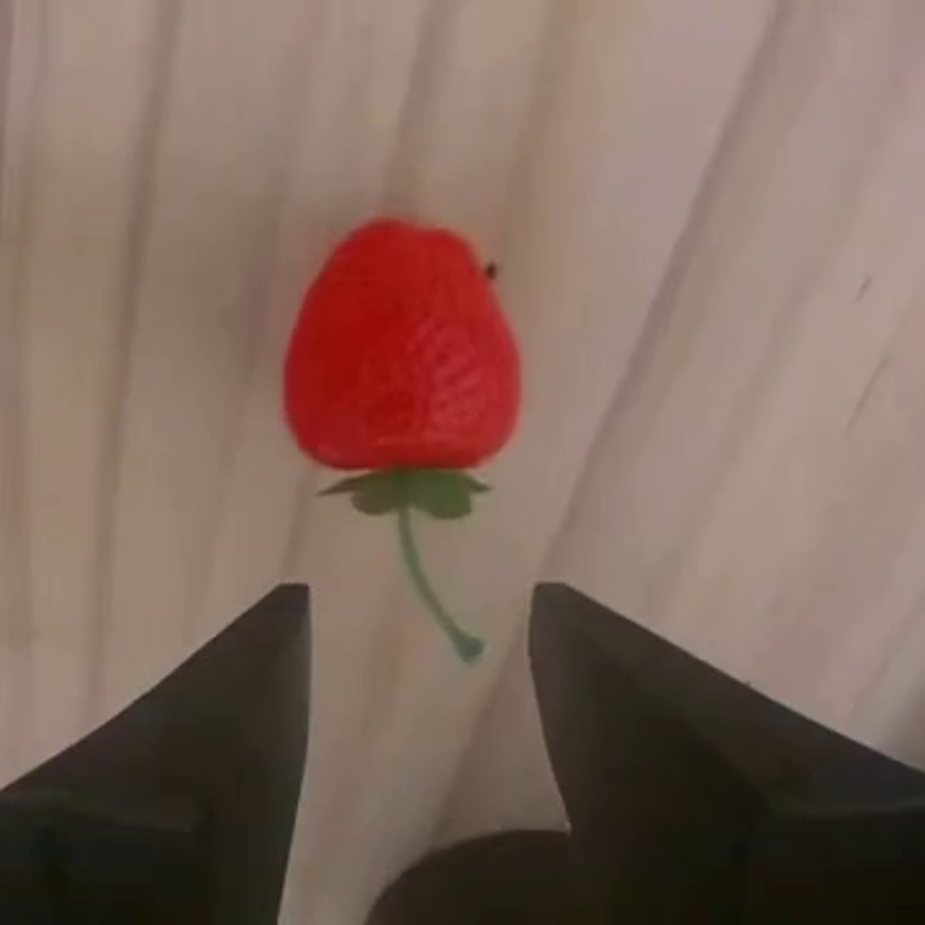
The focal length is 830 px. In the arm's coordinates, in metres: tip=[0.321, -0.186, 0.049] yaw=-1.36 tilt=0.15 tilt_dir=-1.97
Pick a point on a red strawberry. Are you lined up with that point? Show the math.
Red strawberry: at (402, 361)
Going straight down, the gripper lands at: (390, 488)
Gap right in the picture ≈ -0.001 m
Gap up in the picture ≈ 0.025 m
Picture right, in the arm's axes = (cos(yaw), sin(yaw)) = (cos(-1.36), sin(-1.36)) = (0.209, -0.978)
Picture up, in the arm's axes = (-sin(yaw), cos(yaw)) = (0.978, 0.209)
Move = gap right * picture right + gap up * picture up = -0.001 * (0.209, -0.978) + 0.025 * (0.978, 0.209) = (0.024, 0.006) m
New position = tip + move = (0.321, -0.186) + (0.024, 0.006) = (0.345, -0.180) m
Distance to move = sqrt(0.024^2 + 0.006^2) = 0.025 m
Lined up (within 0.02 m)? 0.025 >= 0.02, so no
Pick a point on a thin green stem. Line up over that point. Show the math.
Thin green stem: at (466, 641)
Going straight down, the gripper lands at: (390, 488)
Gap right in the picture ≈ 0.025 m
Gap up in the picture ≈ -0.057 m
Picture right, in the arm's axes = (cos(yaw), sin(yaw)) = (cos(-1.36), sin(-1.36)) = (0.209, -0.978)
Picture up, in the arm's axes = (-sin(yaw), cos(yaw)) = (0.978, 0.209)
Move = gap right * picture right + gap up * picture up = 0.025 * (0.209, -0.978) + (-0.057) * (0.978, 0.209) = (-0.051, -0.036) m
New position = tip + move = (0.321, -0.186) + (-0.051, -0.036) = (0.270, -0.222) m
Distance to move = sqrt((-0.051)^2 + (-0.036)^2) = 0.062 m
Lined up to begin with (within 0.02 m)? 0.062 >= 0.02, so no
